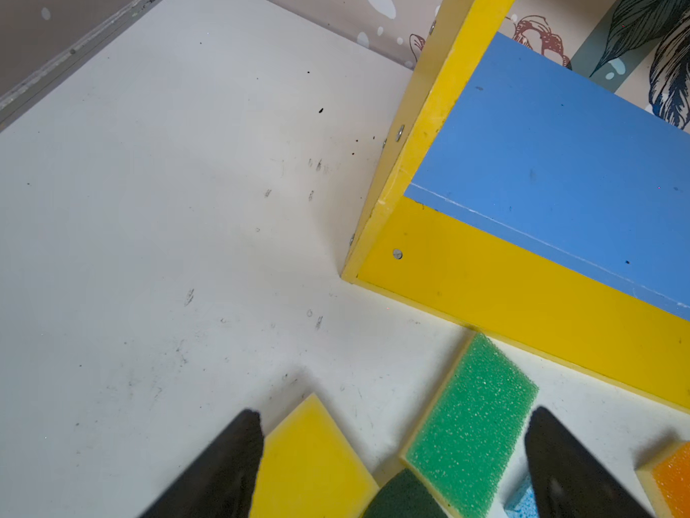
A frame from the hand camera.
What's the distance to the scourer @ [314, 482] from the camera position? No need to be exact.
21 centimetres
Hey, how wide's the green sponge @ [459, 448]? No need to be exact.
7 centimetres
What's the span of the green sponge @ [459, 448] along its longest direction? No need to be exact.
11 centimetres
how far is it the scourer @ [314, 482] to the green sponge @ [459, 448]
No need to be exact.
11 centimetres
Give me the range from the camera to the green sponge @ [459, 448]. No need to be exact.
25 centimetres
